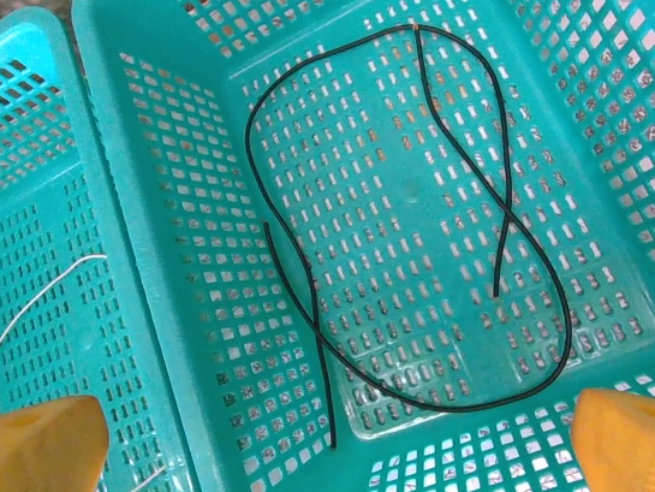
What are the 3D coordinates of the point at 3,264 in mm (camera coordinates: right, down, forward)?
(-271, 15, 392)

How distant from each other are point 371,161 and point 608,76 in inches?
5.53

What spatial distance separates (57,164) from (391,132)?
0.27 meters

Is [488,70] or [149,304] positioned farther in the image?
[488,70]

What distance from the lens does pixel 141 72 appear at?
0.900 feet

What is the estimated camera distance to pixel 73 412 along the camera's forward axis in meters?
0.09

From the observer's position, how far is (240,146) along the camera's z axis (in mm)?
333

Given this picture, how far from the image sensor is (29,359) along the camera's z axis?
14.68 inches

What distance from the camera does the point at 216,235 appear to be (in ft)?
0.89

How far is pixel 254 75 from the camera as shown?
34.0cm

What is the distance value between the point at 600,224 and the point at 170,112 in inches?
10.23

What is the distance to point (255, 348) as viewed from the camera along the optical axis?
258 mm

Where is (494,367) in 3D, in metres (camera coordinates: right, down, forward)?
(0.097, 0.071, 0.272)

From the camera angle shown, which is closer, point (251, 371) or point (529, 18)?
point (251, 371)

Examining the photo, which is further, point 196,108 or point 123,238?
point 196,108

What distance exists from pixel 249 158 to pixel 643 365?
263 mm

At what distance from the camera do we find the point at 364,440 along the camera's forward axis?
0.29m
